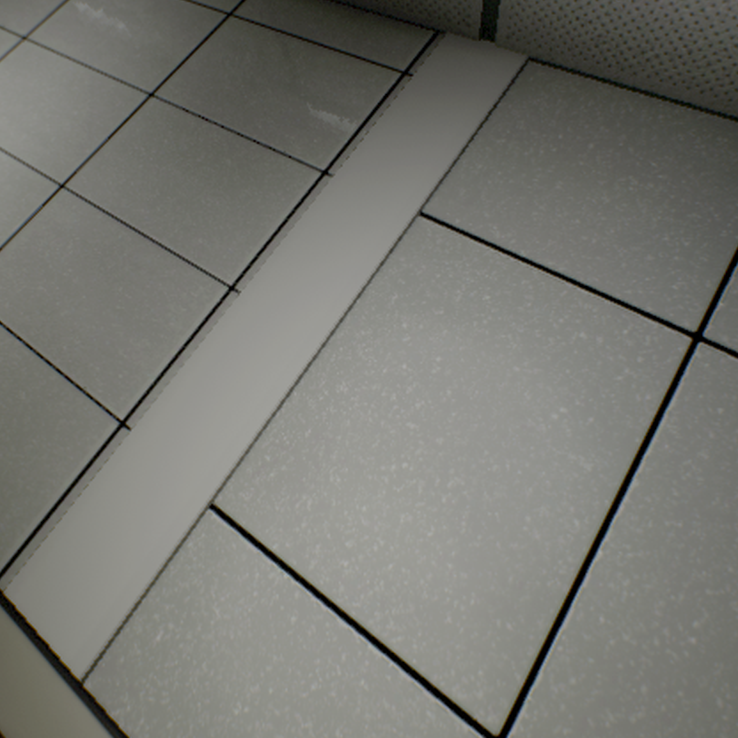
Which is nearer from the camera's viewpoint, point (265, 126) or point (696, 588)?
point (696, 588)

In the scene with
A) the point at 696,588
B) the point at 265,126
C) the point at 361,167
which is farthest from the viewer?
the point at 265,126

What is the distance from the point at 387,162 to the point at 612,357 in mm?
840

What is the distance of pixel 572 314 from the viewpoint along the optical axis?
1538 mm

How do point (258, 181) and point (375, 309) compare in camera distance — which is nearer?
point (375, 309)

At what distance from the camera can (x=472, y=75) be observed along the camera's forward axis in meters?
1.81

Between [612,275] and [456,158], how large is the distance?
22.0 inches

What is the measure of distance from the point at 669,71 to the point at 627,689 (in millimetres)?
1552

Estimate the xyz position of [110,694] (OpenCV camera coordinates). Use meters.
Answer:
(-0.59, 0.72, 1.32)

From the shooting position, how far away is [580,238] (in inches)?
63.4

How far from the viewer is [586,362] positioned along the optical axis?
1494 millimetres

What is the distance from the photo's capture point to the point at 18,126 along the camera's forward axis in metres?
1.96

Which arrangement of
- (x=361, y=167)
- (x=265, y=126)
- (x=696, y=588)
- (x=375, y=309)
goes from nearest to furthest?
(x=696, y=588) < (x=375, y=309) < (x=361, y=167) < (x=265, y=126)

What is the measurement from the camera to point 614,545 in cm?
136

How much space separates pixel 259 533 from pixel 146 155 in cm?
133

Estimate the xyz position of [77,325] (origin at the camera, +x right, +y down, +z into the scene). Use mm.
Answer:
(-895, -135, 1635)

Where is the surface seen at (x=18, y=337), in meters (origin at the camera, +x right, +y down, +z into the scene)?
(-1.09, -0.10, 1.64)

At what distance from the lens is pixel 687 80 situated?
5.38 ft

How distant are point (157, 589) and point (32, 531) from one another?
0.38 metres

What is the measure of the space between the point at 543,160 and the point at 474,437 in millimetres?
870

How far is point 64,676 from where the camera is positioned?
4.22 feet

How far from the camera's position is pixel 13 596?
1.37 meters
